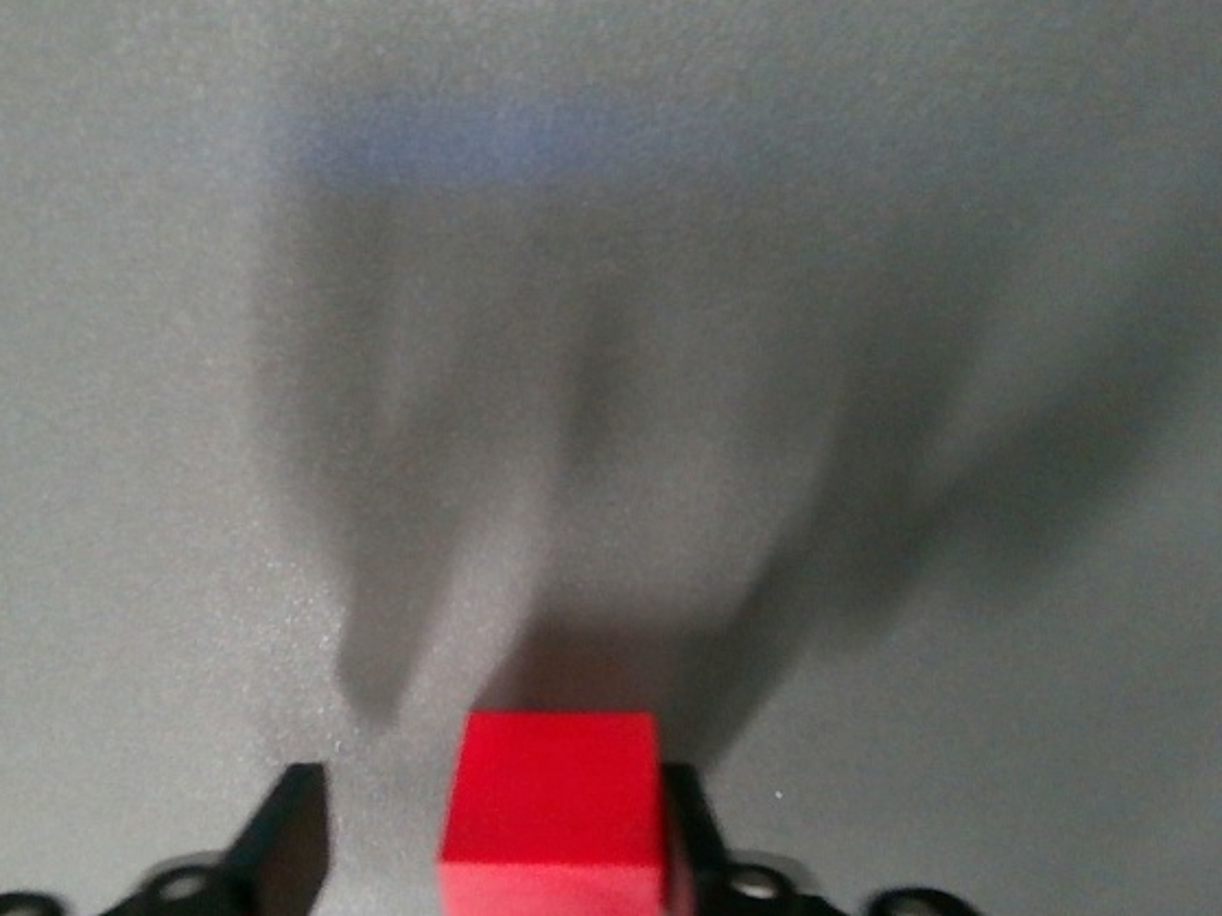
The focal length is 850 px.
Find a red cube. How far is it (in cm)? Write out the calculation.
Pixel: (554, 829)
Opposite edges: (440, 853), (663, 856)
Apparent size = sqrt((663 - 440)^2 + (856 - 853)^2) = 223 px
Actual size: about 3.4 cm
Distance = focal length * actual size / apparent size = 850 * 3.4 / 223 = 13.0 cm
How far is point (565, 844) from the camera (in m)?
0.13
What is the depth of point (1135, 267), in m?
0.11
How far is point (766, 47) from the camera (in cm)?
10.5
